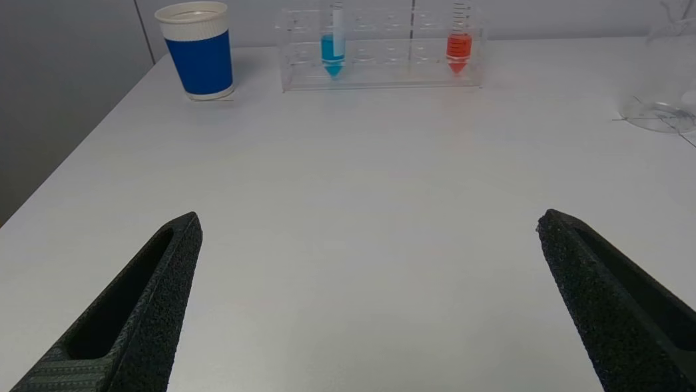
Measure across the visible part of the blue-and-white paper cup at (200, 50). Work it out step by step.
Actual size ≈ 6.4 cm
Edge pixels: (171, 53), (230, 48)
Size in the image = √((230 - 171)² + (53 - 48)²) = 59 px
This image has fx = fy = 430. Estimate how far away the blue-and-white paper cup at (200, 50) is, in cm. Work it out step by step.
Depth = focal length × actual size / size in the image = 430 × 6.4 / 59 = 46.6 cm
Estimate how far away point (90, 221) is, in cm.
34.4
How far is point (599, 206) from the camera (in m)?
0.336
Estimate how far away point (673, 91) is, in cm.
41.9
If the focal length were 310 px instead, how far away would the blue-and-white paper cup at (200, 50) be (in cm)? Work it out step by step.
Depth = focal length × actual size / size in the image = 310 × 6.4 / 59 = 33.6 cm
